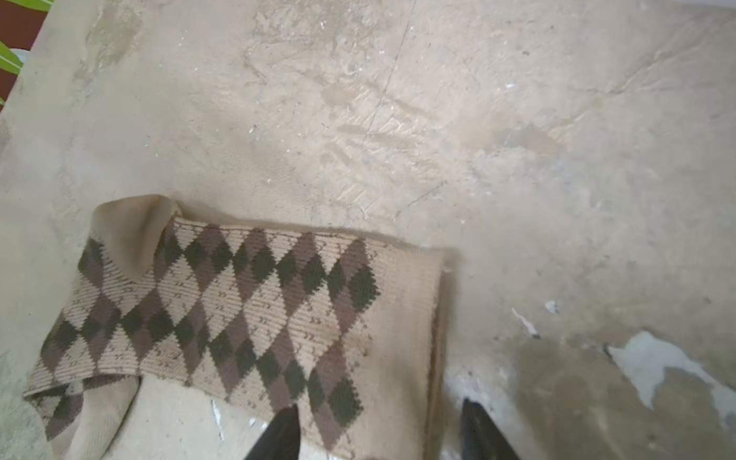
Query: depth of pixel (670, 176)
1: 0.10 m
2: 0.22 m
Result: 1
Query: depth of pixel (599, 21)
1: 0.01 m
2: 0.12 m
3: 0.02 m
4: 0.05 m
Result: 2
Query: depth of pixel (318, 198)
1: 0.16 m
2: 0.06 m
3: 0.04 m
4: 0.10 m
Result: 1
